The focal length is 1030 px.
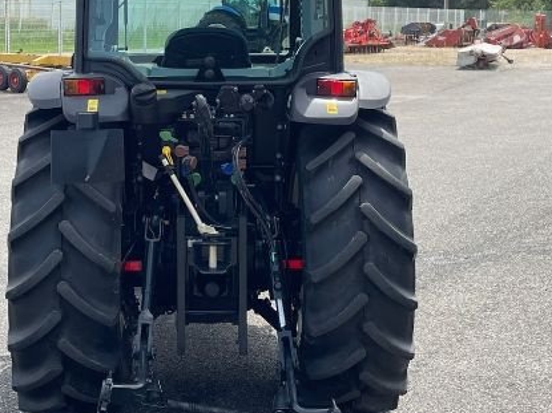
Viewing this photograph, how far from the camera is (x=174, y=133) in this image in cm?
461

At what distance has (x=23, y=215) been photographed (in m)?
4.24

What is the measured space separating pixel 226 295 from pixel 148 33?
51.0 inches

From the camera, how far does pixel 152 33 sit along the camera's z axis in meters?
4.80

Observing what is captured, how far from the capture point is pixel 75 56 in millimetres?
4718

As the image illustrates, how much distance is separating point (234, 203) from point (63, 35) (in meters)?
21.8

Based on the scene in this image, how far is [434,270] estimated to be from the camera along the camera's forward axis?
765 centimetres

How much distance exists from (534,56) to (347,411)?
39.8m

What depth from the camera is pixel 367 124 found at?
4.55 metres

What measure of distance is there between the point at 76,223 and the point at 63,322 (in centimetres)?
40

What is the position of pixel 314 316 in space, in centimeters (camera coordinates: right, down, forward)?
(15, 44, 423)

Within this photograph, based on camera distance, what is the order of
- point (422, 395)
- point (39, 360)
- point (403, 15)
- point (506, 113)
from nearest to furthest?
point (39, 360)
point (422, 395)
point (506, 113)
point (403, 15)

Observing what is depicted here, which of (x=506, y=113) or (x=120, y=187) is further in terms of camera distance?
(x=506, y=113)

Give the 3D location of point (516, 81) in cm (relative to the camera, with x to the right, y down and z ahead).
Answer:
(657, -345, 2836)

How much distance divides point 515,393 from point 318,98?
1.87m

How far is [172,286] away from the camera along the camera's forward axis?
461cm

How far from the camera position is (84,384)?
4284 mm

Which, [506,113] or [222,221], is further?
[506,113]

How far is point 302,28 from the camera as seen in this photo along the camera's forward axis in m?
4.79

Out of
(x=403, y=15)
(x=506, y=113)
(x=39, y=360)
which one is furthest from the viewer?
(x=403, y=15)

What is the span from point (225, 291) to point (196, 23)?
1.28 metres

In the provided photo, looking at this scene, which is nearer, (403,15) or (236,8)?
(236,8)

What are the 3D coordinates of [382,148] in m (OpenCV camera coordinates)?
(0.46, -0.26, 4.48)
